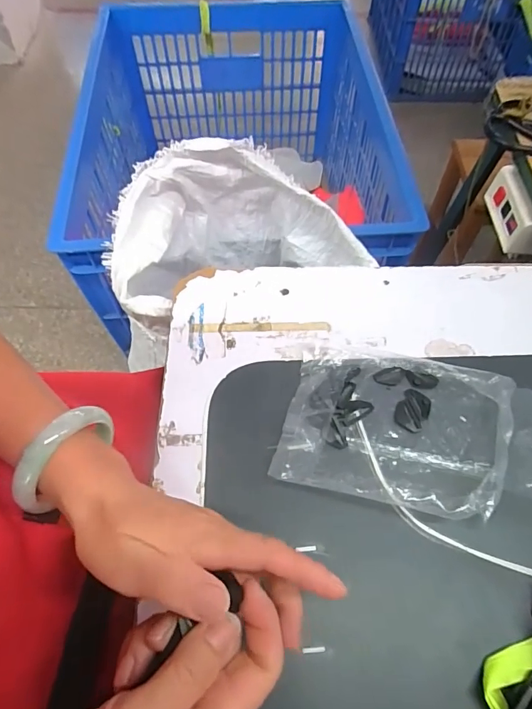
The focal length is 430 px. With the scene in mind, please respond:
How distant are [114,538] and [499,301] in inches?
16.00

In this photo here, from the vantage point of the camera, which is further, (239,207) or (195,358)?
(239,207)

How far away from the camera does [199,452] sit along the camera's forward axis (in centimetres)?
35.2

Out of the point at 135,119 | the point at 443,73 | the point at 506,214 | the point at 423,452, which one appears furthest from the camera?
the point at 443,73

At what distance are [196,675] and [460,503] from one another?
20.7 centimetres

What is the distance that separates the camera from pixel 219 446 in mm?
352

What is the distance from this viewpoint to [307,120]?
4.367 ft

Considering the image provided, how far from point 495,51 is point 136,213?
6.279 feet

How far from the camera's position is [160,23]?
1068 mm

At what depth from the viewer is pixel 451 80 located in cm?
179.5

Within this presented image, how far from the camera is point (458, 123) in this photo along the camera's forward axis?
5.232 feet

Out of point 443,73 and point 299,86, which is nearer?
point 299,86

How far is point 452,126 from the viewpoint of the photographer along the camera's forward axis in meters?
1.59

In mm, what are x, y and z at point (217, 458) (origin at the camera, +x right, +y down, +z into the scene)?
(-40, 86, 349)

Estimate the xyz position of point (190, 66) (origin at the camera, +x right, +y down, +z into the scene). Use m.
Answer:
(-0.197, -0.756, 1.163)

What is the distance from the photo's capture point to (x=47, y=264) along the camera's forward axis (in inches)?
53.67

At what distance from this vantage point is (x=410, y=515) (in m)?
0.32

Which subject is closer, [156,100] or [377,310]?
[377,310]

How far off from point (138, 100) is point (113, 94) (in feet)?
0.53

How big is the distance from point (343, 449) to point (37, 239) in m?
1.35

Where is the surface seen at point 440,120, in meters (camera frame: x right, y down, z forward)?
(0.661, -0.881, 1.643)

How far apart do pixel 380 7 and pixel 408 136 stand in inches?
27.72

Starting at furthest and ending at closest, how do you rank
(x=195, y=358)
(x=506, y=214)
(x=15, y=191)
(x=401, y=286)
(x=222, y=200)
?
(x=15, y=191) → (x=222, y=200) → (x=506, y=214) → (x=401, y=286) → (x=195, y=358)
